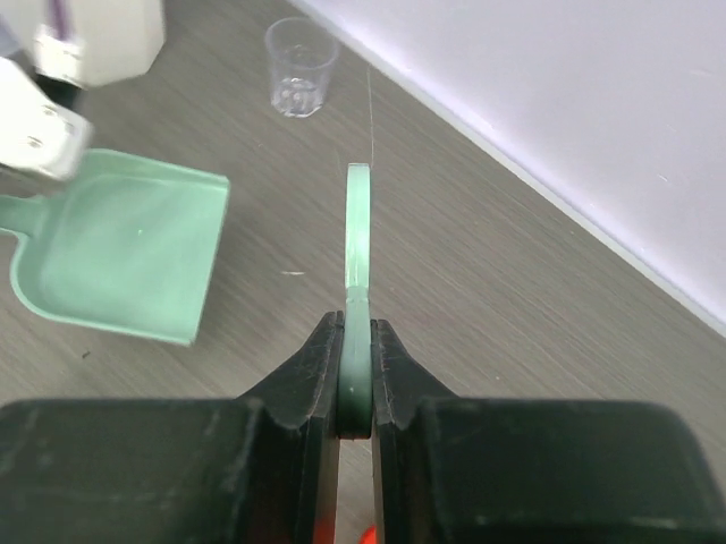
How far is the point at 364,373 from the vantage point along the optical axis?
0.342 feet

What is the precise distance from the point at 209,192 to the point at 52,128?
159mm

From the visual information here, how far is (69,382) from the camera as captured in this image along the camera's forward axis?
15.64 inches

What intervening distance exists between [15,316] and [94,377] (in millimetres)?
96

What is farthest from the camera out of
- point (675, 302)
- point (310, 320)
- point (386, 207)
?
point (675, 302)

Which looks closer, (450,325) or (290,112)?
(450,325)

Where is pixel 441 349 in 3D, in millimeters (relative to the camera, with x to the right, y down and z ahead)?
(85, 86, 491)

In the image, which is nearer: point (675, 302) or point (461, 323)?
point (461, 323)

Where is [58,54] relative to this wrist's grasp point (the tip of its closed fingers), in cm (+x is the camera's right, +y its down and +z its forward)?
(-14.4, -12.2, 6.2)

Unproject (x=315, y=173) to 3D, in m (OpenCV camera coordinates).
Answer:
(-0.060, -0.120, 0.547)

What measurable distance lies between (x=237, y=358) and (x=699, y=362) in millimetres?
570

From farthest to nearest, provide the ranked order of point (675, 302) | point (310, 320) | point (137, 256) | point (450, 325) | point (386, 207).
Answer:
point (675, 302)
point (386, 207)
point (450, 325)
point (310, 320)
point (137, 256)

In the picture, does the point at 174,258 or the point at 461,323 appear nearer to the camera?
the point at 174,258

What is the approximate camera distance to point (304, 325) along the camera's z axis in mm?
467

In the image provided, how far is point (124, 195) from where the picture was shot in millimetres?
355

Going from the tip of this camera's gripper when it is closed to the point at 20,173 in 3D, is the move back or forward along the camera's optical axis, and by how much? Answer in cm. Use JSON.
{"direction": "forward", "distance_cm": 6.0}

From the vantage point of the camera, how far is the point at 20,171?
0.683ft

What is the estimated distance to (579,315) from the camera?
1.806 feet

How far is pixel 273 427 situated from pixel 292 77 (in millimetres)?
546

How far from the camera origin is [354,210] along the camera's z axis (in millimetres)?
139

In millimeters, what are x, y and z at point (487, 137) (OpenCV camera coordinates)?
(177, -194, 641)

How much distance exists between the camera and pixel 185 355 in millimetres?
429

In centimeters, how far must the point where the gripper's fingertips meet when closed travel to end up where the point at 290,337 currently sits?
32.2

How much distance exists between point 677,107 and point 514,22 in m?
0.206

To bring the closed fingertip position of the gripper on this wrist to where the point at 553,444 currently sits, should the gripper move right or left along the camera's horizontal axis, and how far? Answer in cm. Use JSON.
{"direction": "right", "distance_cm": 1.7}

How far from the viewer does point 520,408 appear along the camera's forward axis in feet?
0.112

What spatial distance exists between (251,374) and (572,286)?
0.407 meters
